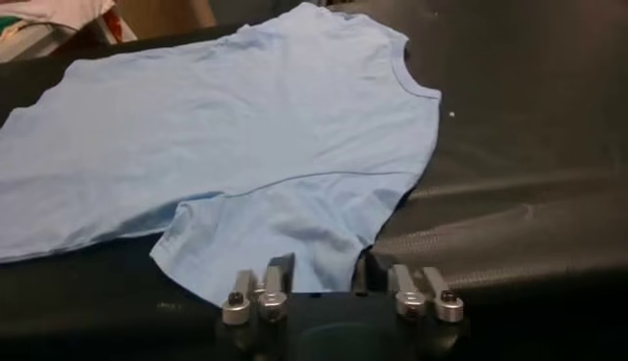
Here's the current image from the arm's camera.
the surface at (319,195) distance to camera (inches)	11
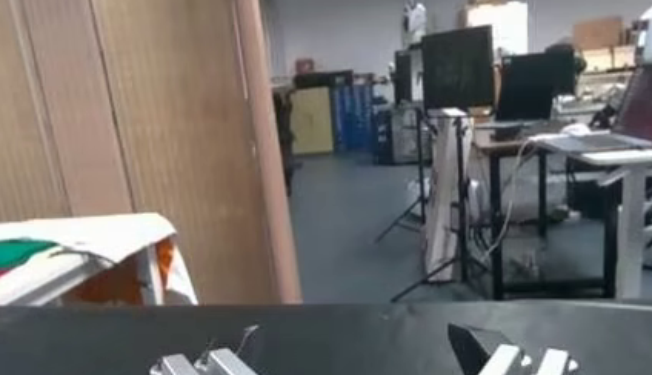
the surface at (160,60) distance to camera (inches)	74
